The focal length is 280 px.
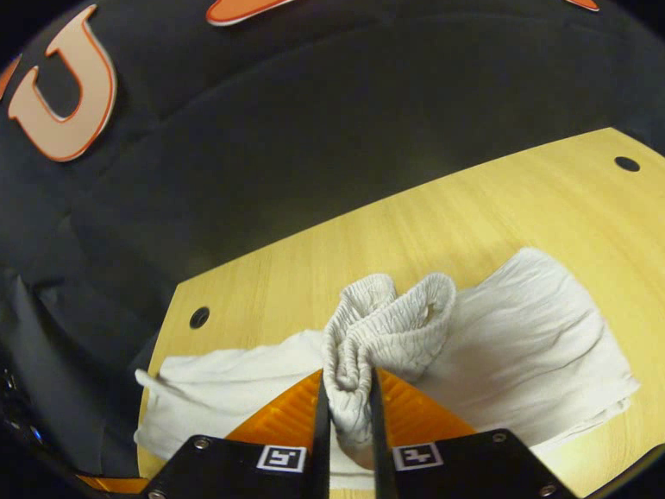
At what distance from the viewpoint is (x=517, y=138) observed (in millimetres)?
401

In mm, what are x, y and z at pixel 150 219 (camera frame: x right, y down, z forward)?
(-369, -69, 470)

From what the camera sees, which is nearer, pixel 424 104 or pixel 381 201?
pixel 424 104

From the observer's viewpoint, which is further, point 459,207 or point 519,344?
point 459,207

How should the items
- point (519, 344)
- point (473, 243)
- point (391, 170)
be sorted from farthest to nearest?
point (391, 170)
point (473, 243)
point (519, 344)

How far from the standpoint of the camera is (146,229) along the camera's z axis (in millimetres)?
487

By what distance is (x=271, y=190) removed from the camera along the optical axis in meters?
0.465

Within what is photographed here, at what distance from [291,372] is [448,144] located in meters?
0.458

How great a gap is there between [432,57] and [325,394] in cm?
44.7

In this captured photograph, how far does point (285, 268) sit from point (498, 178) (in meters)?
0.405

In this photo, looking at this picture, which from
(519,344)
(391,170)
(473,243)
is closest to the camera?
(519,344)

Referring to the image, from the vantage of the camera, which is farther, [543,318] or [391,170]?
[391,170]

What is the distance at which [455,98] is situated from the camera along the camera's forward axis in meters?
0.343

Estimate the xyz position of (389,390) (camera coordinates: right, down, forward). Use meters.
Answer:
(0.025, 0.070, 0.105)

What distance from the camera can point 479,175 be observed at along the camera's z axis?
42.3 centimetres

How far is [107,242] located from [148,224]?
14.9 cm

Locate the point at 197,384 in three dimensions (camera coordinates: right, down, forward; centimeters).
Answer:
(-18.0, 19.9, 29.1)

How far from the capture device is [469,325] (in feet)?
0.675

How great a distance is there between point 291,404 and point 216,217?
474 millimetres

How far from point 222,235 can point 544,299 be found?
547 millimetres

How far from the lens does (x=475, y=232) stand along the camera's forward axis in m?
0.329

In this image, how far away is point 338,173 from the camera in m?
0.453

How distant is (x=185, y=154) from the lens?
377 mm
